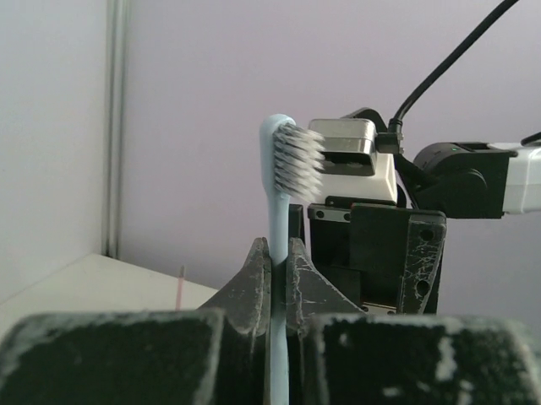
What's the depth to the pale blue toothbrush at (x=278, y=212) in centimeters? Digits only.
10.6
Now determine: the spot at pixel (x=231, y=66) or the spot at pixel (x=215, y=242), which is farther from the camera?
spot at pixel (x=215, y=242)
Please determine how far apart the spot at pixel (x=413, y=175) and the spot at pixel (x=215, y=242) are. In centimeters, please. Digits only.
56.0
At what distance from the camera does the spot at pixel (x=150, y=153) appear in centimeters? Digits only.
77.3
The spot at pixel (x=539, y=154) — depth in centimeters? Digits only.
28.2
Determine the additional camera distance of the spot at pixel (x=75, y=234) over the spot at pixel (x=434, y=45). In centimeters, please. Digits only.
15.4
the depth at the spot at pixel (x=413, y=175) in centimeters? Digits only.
29.8
